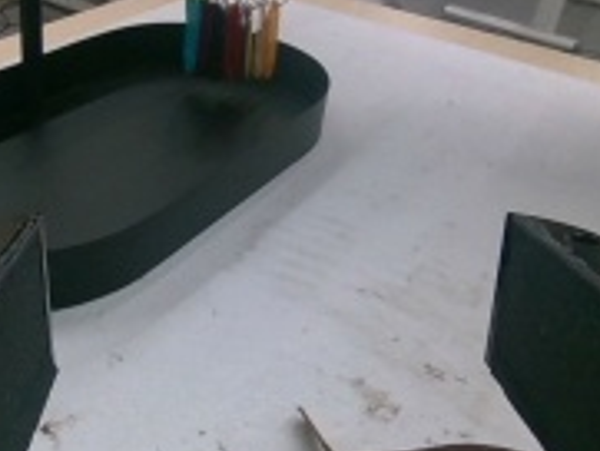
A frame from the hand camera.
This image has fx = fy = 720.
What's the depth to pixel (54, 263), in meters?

approximately 0.267 meters

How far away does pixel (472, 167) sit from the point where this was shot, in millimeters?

approximately 435 millimeters

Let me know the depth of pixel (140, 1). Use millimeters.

approximately 626 millimeters

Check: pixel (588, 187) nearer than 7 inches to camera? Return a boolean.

false

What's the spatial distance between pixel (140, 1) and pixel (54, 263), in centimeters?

approximately 41.9 centimeters

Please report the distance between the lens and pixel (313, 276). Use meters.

approximately 0.323 meters

